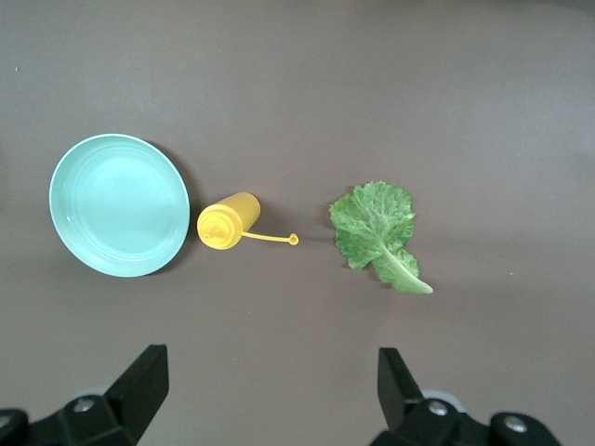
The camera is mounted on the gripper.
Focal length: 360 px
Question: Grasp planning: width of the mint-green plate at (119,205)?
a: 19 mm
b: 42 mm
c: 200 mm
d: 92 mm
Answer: c

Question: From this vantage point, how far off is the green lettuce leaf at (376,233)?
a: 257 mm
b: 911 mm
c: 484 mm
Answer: c

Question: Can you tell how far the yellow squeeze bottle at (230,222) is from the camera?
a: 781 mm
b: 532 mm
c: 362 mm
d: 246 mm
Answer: c

